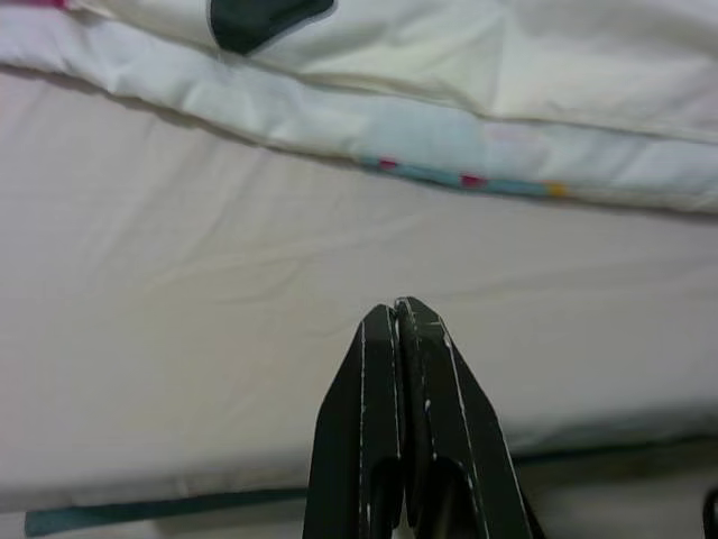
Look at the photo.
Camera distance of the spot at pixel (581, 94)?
22.7 centimetres
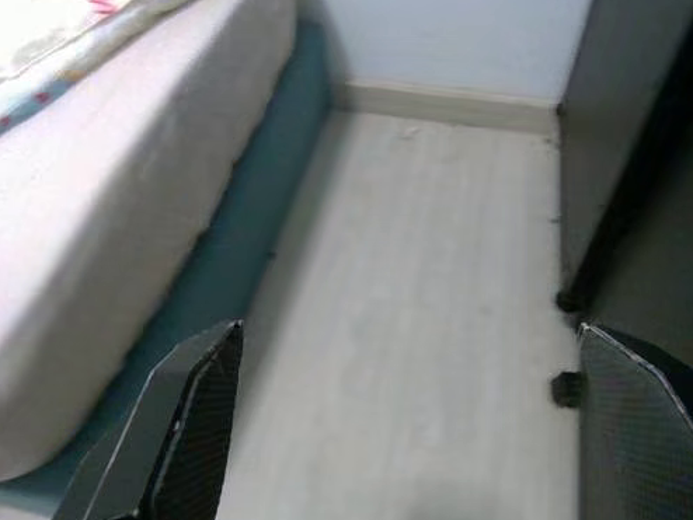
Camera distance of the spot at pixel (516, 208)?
101.4 centimetres
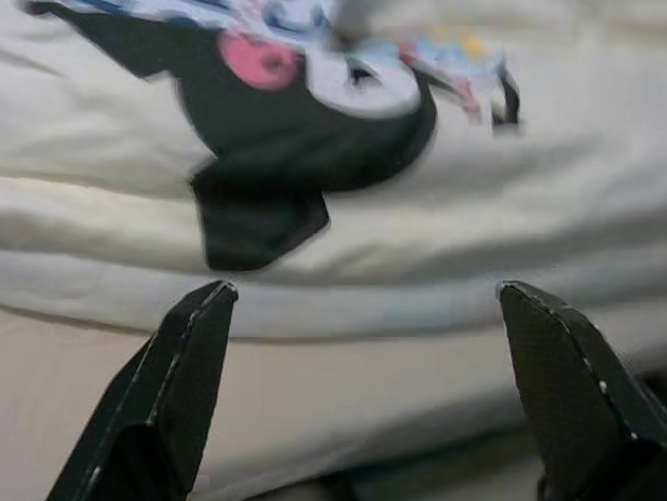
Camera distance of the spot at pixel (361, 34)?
35.8 centimetres
